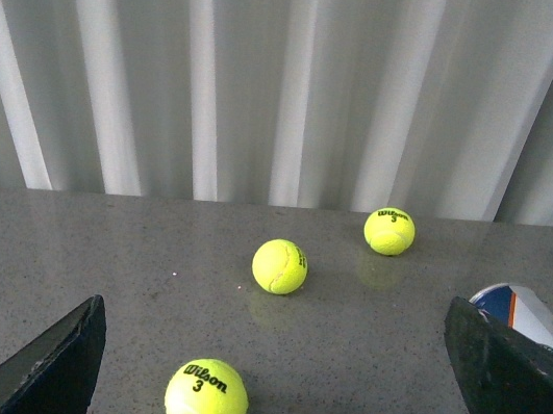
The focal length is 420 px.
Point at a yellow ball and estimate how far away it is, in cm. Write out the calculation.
Pixel: (205, 394)
Edges: (165, 402), (247, 402)
Apparent size = 247 - 165 = 82 px
Physical size ~ 6.6 cm
Depth = focal length * physical size / apparent size = 420 * 6.6 / 82 = 33.8 cm
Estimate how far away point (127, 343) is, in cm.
43.5
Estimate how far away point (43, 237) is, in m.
0.597
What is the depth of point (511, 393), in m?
0.078
